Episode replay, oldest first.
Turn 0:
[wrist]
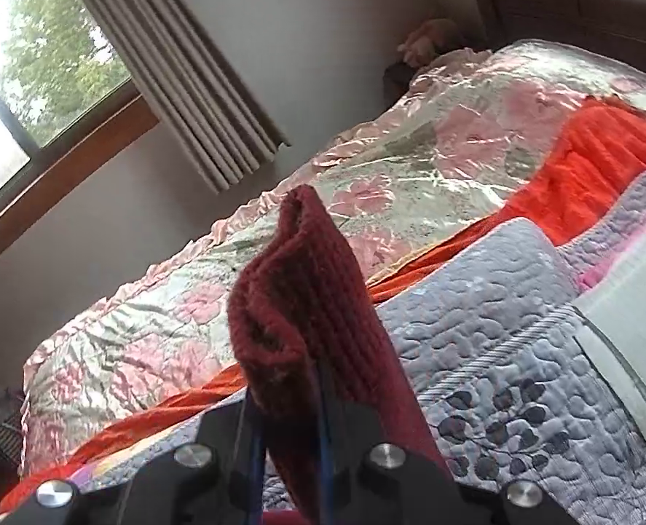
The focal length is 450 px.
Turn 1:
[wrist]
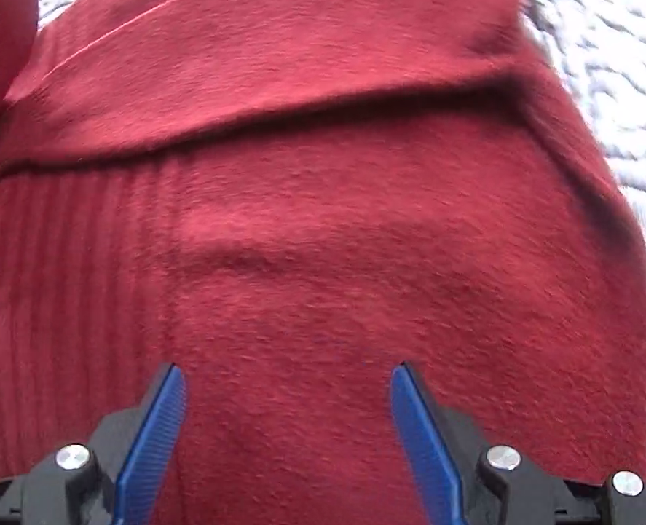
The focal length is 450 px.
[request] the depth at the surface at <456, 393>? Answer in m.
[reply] around 0.18 metres
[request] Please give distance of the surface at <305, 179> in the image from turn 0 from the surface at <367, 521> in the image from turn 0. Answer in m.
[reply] around 1.29 metres
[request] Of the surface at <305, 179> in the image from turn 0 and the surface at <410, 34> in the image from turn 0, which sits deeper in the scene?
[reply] the surface at <410, 34> in the image from turn 0
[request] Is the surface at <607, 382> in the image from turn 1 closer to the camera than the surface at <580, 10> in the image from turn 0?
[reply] yes
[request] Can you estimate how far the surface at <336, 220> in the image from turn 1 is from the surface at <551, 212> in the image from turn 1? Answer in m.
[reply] around 0.10 metres
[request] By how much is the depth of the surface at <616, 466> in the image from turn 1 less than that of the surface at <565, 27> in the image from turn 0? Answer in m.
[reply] 0.83 metres
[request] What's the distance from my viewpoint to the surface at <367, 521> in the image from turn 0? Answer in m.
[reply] around 0.07 metres
